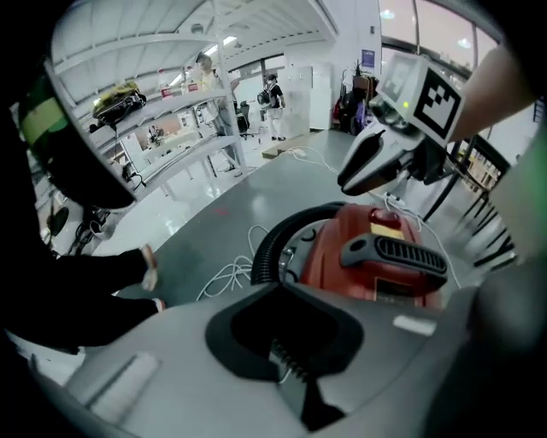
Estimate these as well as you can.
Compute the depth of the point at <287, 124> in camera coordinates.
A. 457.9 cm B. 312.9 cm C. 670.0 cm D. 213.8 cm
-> B
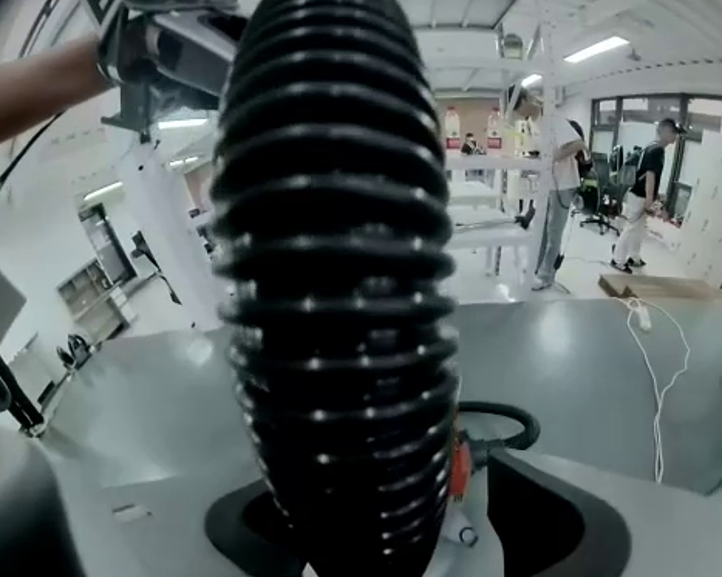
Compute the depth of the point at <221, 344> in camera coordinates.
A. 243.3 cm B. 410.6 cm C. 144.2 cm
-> C
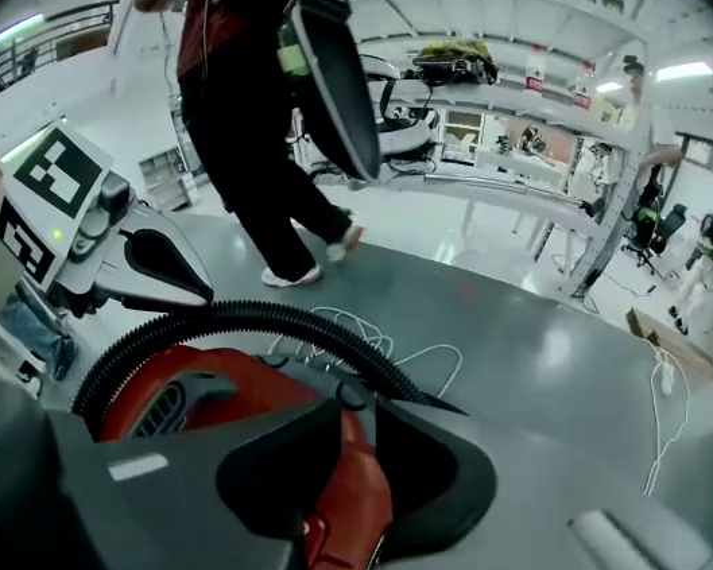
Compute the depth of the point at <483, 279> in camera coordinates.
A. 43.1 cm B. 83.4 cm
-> B
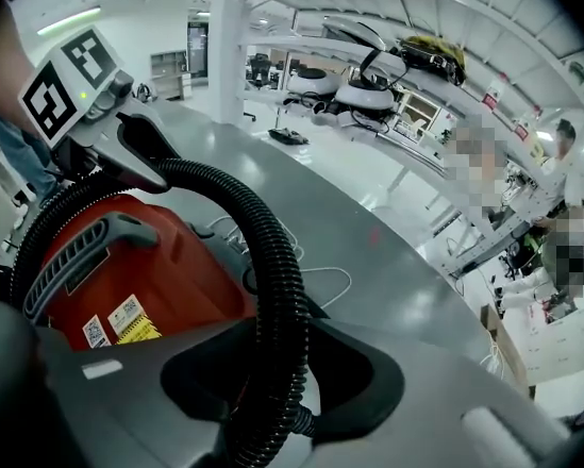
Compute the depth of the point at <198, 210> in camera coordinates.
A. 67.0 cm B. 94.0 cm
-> A
